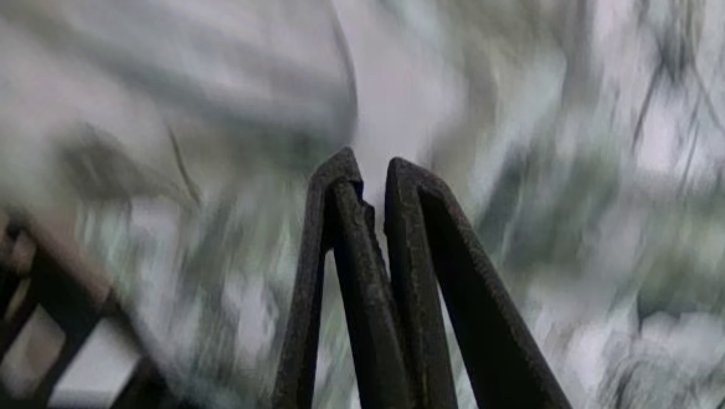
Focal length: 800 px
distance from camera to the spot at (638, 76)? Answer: 31.3 cm
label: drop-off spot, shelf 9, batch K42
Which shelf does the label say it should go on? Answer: Shelf 9
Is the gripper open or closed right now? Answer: Nearly closed
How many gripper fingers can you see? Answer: There are two gripper fingers.
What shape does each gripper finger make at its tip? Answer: Each one narrows to a bent, angular tip, like an upside-down V.
